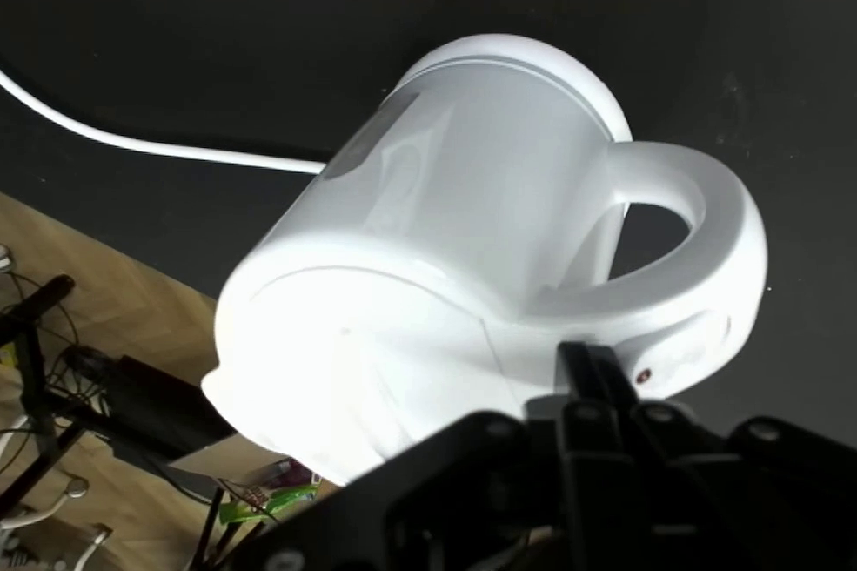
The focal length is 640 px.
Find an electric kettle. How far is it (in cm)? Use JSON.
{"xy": [405, 298], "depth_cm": 17.8}
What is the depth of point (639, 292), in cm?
17.6
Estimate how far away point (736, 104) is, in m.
0.290
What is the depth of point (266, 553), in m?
0.087
